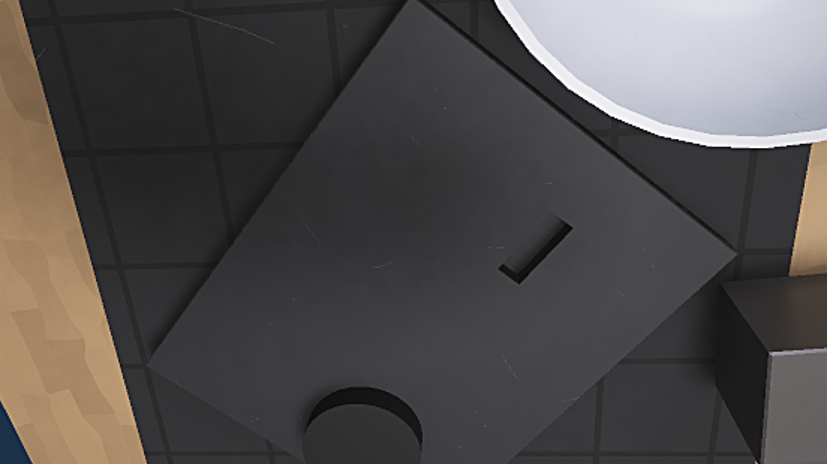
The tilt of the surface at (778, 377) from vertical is 89 degrees.
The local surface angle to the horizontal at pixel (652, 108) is 74 degrees.
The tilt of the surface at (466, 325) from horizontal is 0 degrees.
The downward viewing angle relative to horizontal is 65 degrees.
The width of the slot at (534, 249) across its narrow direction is 10 millimeters.
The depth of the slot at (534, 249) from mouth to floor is 7 millimeters.
